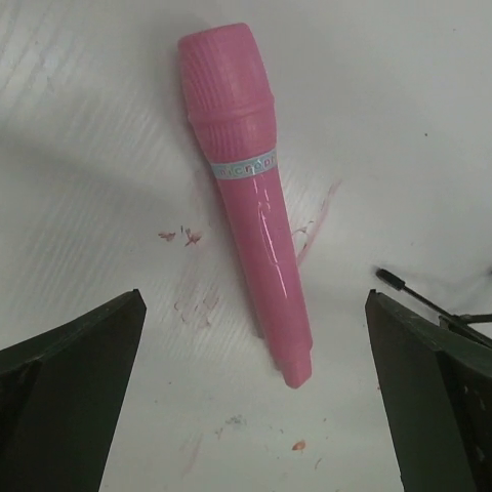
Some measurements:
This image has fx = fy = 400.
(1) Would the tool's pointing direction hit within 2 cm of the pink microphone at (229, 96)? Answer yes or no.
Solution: No.
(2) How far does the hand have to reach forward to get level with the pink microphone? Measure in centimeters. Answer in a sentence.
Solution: I'd say 9.3 cm.
